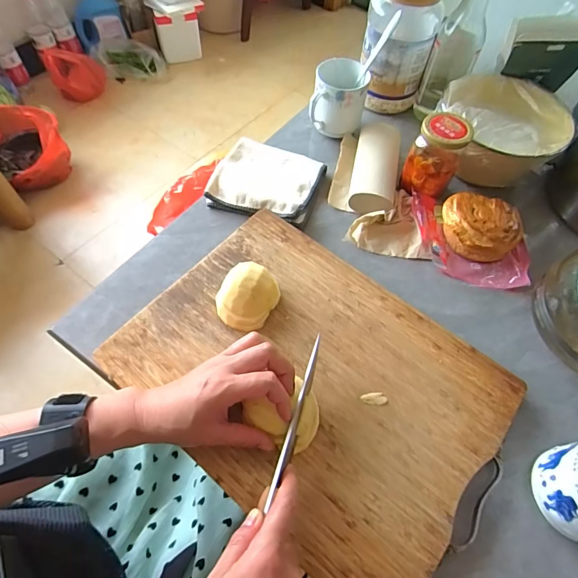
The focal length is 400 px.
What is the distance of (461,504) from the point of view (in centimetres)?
37.0

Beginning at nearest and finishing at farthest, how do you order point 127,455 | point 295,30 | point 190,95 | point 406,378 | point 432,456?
1. point 432,456
2. point 406,378
3. point 127,455
4. point 190,95
5. point 295,30

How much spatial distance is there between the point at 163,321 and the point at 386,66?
0.503 meters

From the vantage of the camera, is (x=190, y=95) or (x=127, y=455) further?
(x=190, y=95)

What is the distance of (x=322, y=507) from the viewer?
1.158 feet

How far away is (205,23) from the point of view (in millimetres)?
1786

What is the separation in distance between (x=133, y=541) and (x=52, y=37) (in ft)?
5.908

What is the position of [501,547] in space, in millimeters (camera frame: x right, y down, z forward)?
(195, 237, 360)

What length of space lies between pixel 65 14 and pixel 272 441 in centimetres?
182.3

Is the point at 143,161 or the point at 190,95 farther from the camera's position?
the point at 190,95

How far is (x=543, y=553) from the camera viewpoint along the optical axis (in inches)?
14.01

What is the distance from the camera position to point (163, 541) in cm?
44.4

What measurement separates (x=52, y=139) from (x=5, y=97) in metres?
0.324

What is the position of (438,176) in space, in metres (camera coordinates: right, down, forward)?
(0.199, -0.150, 0.526)

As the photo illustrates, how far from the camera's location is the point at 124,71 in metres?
1.610

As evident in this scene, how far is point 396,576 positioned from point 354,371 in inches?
7.00

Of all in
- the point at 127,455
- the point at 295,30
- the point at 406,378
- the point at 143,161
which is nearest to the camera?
the point at 406,378

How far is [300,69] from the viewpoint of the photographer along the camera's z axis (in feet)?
5.555

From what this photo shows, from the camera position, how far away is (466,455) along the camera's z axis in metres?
0.377

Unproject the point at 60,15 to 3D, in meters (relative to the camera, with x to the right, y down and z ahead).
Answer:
(-0.853, -1.024, 1.487)

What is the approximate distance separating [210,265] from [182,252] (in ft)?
0.182

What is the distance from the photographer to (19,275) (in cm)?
118.6

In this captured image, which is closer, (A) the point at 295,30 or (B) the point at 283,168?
(B) the point at 283,168
